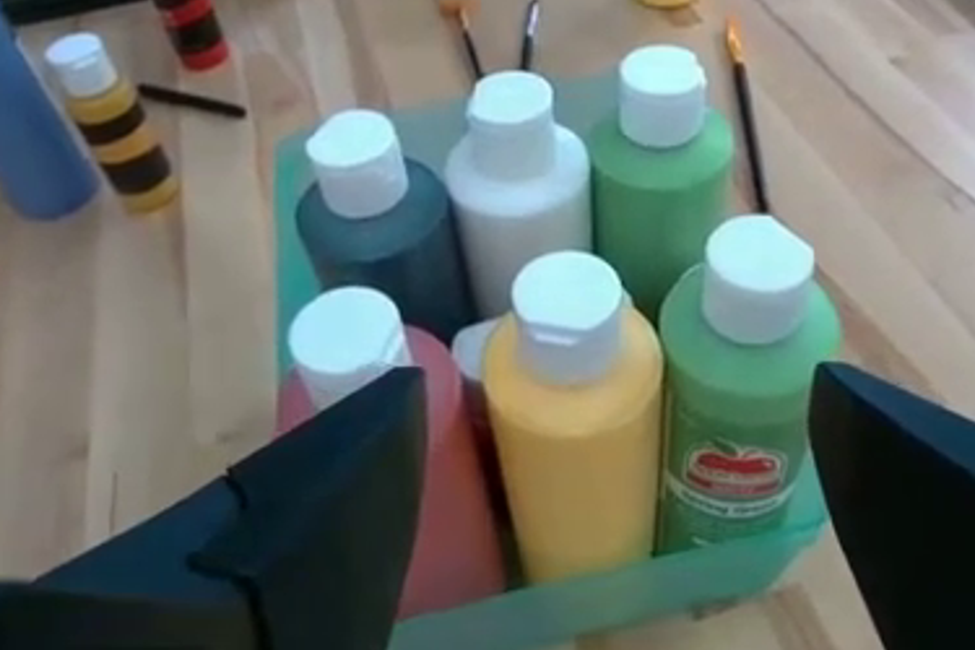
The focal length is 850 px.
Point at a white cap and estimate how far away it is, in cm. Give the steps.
Location: (757, 258)
Edges: (757, 217), (757, 344)
Apparent size = 344 − 217 = 127 px
Physical size ≈ 3.3 cm
Distance from the camera = focal length × physical size ÷ apparent size = 850 × 3.3 ÷ 127 = 22.1 cm
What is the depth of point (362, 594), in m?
0.079
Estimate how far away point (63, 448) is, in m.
0.378
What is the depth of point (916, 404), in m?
0.093
